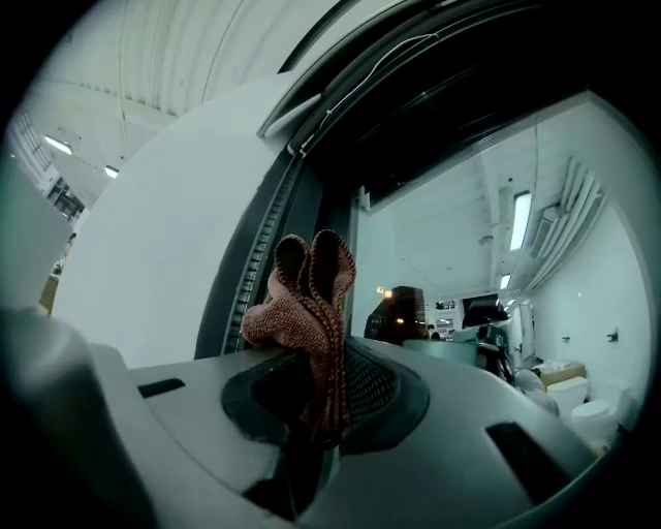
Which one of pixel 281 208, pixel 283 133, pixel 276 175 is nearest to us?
pixel 281 208

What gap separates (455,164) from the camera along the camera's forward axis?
277mm

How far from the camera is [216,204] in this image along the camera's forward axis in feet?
0.705

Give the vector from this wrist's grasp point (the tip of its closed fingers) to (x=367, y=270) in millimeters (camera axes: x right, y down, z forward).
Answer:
(97, -34, 274)

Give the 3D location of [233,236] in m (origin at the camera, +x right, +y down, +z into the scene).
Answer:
(-0.155, -0.042, 0.225)

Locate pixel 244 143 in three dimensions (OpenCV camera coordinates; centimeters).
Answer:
(-19.0, -26.2, 26.7)

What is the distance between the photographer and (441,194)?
143.5 centimetres

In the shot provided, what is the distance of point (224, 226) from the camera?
0.220 metres

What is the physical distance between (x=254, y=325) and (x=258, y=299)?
4.69 inches

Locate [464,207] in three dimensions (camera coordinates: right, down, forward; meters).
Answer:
(1.569, -0.652, 1.450)

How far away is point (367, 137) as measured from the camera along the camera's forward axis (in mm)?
261

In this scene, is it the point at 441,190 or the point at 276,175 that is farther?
the point at 441,190

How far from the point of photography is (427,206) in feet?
5.366

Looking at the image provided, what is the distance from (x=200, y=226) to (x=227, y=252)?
2.32 inches

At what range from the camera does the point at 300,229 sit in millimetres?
262

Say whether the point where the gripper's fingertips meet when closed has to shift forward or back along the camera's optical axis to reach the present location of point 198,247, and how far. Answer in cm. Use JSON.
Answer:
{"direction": "forward", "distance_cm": 8.1}

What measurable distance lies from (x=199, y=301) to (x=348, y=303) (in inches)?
9.68

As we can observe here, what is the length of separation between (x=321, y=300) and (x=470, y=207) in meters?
2.208

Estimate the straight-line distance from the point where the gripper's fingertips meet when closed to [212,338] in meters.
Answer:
0.165

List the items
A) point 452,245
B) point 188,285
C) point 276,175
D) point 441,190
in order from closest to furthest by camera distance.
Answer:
point 188,285, point 276,175, point 441,190, point 452,245

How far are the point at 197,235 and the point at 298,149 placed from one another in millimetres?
286

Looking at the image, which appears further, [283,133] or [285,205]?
[283,133]

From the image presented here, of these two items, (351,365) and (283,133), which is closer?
(351,365)

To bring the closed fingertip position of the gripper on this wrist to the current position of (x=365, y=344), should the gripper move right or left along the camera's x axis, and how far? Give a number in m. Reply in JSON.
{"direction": "right", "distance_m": 0.028}

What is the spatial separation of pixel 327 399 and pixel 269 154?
43.2 centimetres

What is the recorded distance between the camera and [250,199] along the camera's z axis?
25.8 cm

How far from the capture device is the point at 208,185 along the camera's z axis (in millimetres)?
208
